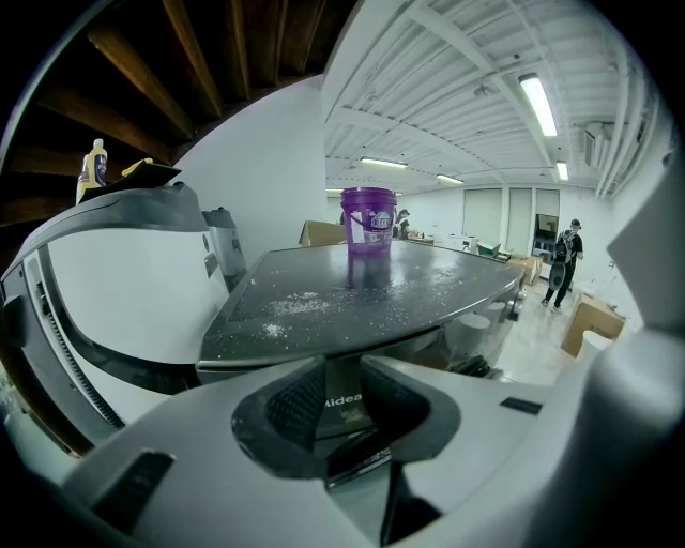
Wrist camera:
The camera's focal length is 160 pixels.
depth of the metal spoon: not found
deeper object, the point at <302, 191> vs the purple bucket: the point at <302, 191>
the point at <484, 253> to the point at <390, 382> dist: 5613 millimeters
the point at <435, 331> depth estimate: 135 millimeters
